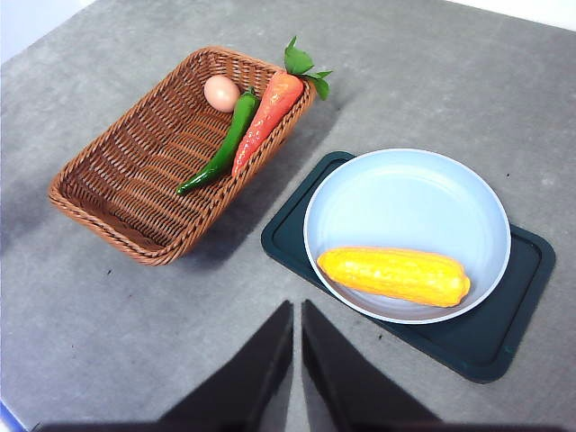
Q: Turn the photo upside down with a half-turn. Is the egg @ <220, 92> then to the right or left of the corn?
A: right
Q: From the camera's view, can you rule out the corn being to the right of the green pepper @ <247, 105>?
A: no
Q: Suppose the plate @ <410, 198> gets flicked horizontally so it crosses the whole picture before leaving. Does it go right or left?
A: left
